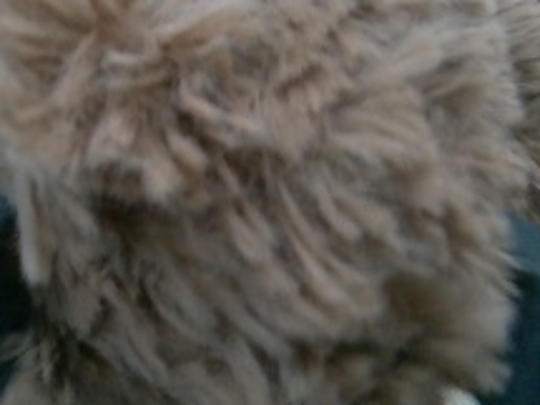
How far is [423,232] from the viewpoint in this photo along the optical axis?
0.07 meters

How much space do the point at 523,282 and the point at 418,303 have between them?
1.4 centimetres

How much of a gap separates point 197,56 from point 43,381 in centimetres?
5.2

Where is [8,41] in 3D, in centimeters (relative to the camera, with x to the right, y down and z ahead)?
(-3.4, -2.1, 6.6)

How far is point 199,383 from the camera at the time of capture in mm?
74

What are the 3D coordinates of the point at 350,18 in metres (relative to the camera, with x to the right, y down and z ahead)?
(0.010, -0.025, 0.075)

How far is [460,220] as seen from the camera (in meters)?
0.08

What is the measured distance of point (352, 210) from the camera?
72mm

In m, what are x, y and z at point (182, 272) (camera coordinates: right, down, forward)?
(-0.012, 0.009, 0.071)

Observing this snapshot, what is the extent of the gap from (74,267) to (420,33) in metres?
0.06

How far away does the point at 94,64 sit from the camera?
0.07 metres

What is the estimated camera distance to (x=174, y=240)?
7.0 cm

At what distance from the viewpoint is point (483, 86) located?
0.268 feet

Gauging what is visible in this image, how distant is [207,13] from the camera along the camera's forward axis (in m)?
0.07

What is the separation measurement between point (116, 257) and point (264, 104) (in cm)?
2.8

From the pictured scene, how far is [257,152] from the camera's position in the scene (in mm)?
69
